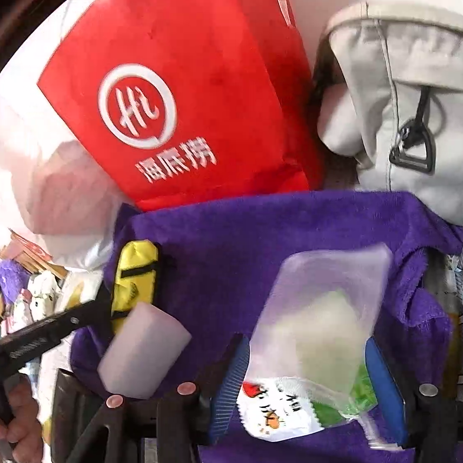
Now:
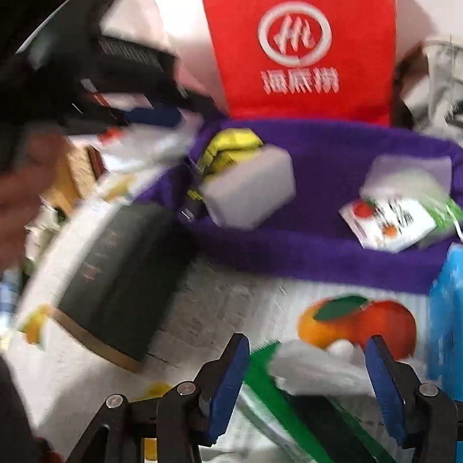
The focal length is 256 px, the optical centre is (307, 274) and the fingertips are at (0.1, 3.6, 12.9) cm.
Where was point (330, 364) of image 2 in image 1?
out of view
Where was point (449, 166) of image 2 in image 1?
[384, 264]
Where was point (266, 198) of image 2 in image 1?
[154, 365]
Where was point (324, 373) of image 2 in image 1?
out of view
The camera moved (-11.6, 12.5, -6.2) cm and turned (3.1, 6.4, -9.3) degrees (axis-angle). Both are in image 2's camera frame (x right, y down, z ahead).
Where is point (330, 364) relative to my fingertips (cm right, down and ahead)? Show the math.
Same point in image 1: out of view, so can't triangulate
Depth ≈ 13.2 cm
Right of the camera ≈ 1.2 cm
Down from the camera ≈ 4.9 cm
From the fingertips = (right, down, depth) - fingertips = (1.2, 4.9, 13.2) - (0.1, 3.6, 12.9) = (1.1, 1.3, 0.3) cm
Would the fingertips close on that exact spot? maybe
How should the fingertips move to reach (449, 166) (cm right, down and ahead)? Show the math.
Same point in image 1: (384, 264)
Lens distortion: too large to triangulate
Depth ≈ 21.6 cm
Right of the camera ≈ 14.5 cm
Down from the camera ≈ -11.1 cm
From the fingertips = (right, down, depth) - fingertips = (14.5, -11.1, 21.6) - (0.1, 3.6, 12.9) = (14.4, -14.7, 8.7) cm
Would the fingertips close on that exact spot? no
